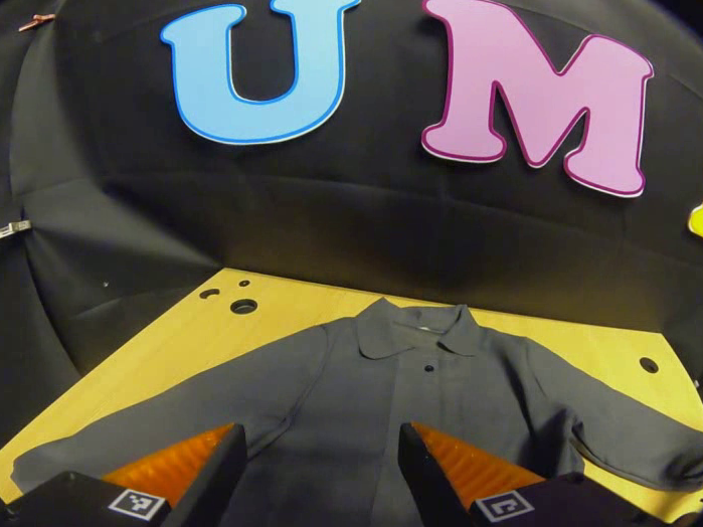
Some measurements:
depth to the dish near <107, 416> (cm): No dish in view.
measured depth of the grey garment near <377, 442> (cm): 32.4
